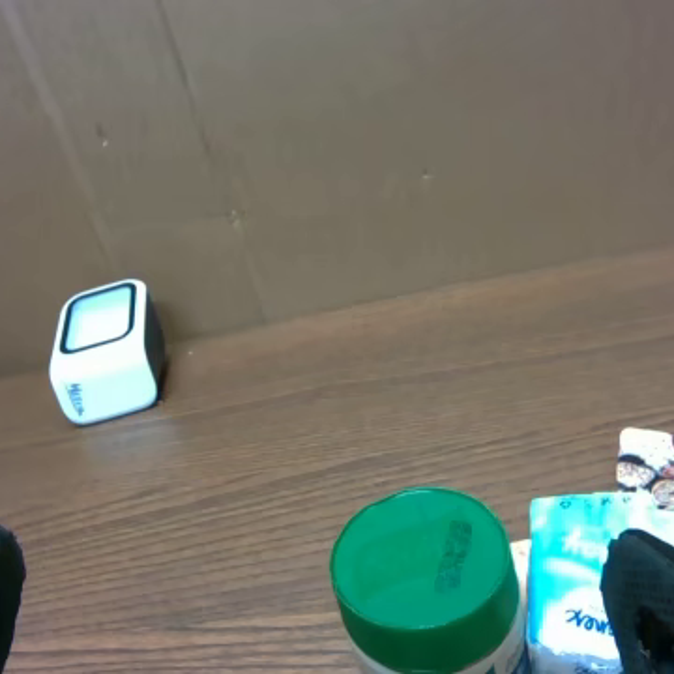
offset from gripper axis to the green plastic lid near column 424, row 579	3.7 centimetres to the right, 9.2 centimetres down
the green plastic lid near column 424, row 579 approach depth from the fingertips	8.3 centimetres
